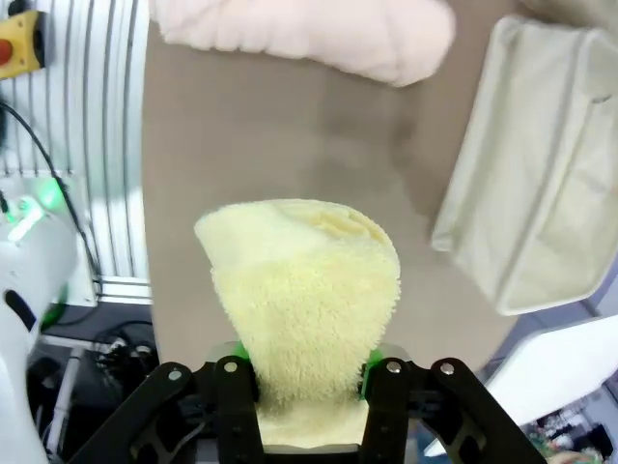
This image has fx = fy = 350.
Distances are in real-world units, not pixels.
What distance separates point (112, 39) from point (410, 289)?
Approximately 49.7 centimetres.

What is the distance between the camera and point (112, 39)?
Approximately 33.0 centimetres.

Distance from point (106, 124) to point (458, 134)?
Approximately 42.5 centimetres.

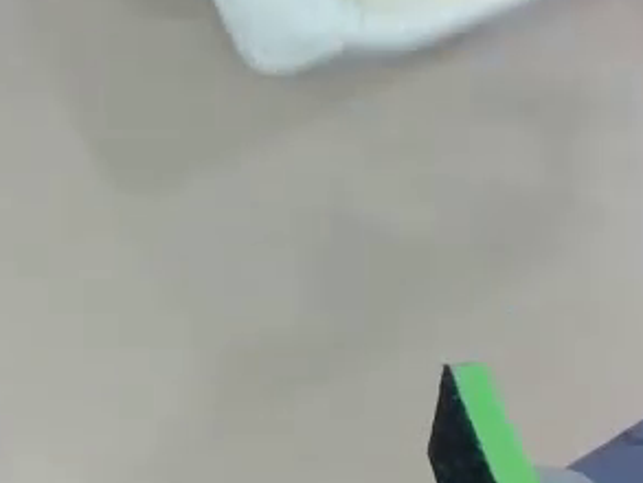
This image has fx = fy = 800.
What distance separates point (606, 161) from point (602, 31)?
Approximately 7.3 centimetres.

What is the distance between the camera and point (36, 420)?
Approximately 39.1 centimetres.

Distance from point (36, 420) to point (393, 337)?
Approximately 19.5 centimetres.

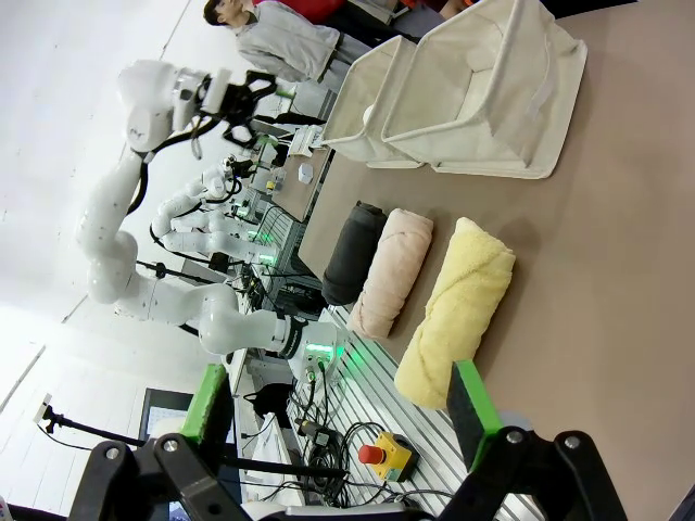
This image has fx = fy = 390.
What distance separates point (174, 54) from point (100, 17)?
Approximately 117.7 centimetres.

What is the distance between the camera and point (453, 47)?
Approximately 59.1 centimetres.

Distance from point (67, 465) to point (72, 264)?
Approximately 286.8 centimetres.

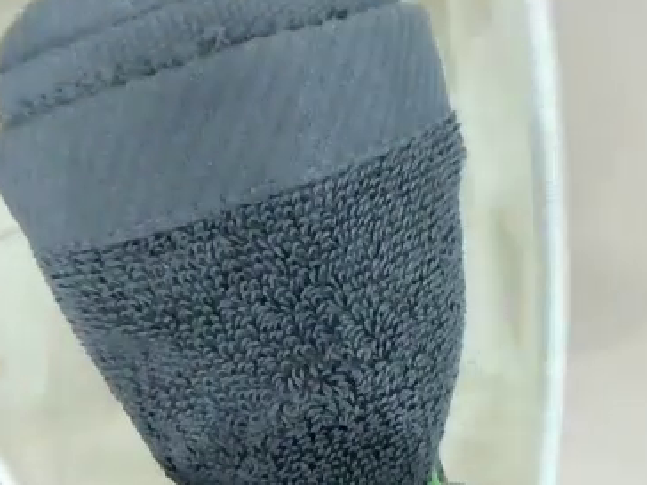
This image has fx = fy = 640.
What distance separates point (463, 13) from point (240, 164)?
Approximately 22.3 centimetres.

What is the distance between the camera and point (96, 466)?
Approximately 28.2 centimetres.

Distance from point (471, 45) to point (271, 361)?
Approximately 22.4 centimetres.

